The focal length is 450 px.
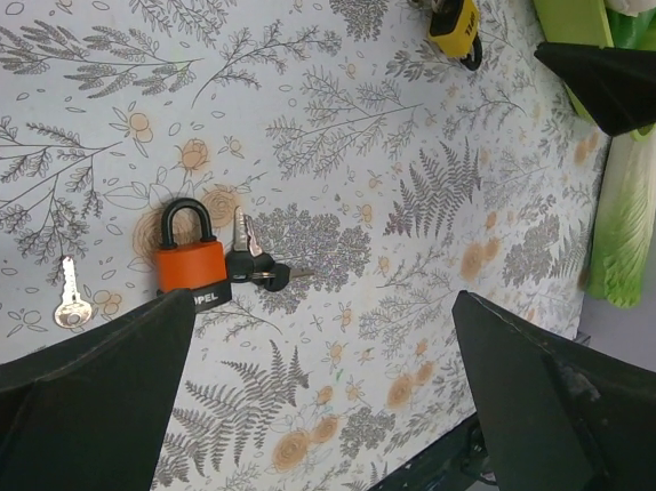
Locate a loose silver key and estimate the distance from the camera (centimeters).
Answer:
(71, 299), 25.8 centimeters

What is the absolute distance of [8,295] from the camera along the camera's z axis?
238 mm

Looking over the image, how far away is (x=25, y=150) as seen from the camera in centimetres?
22.8

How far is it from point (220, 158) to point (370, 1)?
17.5 cm

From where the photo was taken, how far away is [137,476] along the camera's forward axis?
0.351 ft

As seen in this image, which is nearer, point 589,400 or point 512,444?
point 589,400

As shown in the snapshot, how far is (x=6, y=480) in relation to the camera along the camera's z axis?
0.214 ft

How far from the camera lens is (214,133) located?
0.953 ft

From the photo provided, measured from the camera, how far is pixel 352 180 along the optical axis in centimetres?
37.6

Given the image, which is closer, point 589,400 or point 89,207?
point 589,400

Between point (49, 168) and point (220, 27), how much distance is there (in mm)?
131

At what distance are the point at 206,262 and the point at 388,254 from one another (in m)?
0.197

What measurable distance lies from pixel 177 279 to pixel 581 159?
0.618 meters

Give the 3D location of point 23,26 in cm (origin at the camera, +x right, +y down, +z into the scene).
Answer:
(-14.9, -10.7, 21.6)

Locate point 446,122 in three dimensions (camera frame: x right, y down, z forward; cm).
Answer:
(11.6, -12.0, 43.7)

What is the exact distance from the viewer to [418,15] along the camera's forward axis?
15.01 inches

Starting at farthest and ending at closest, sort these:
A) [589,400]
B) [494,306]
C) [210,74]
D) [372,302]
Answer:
1. [372,302]
2. [210,74]
3. [494,306]
4. [589,400]

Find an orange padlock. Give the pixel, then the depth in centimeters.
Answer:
[190, 264], 27.7 centimeters

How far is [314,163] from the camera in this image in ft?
1.142
